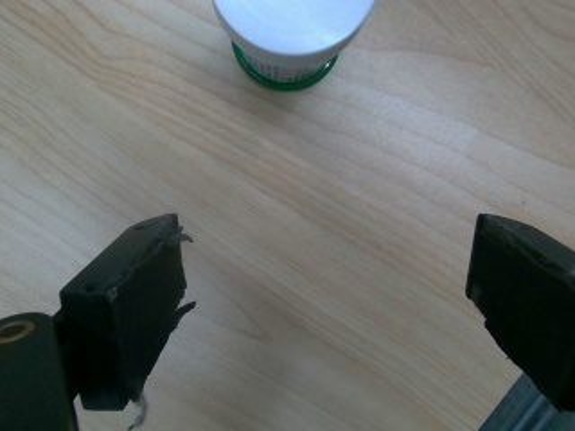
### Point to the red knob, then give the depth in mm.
Not in view.

